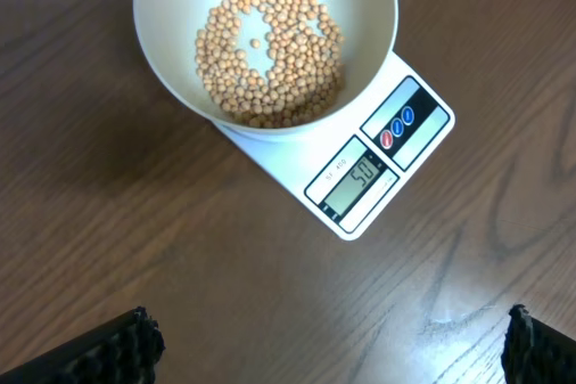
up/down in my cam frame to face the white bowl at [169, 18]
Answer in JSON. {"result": "up"}
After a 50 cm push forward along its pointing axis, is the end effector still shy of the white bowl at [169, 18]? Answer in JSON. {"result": false}
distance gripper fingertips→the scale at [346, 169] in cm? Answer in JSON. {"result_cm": 22.9}
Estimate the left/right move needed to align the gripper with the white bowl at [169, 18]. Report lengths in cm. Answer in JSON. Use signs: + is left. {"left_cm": 11.3}
